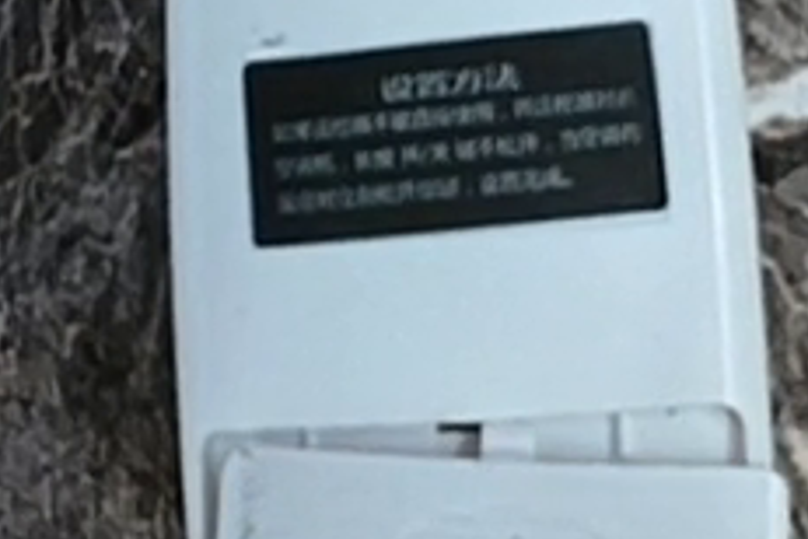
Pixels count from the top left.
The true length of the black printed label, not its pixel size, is 0.04 m.
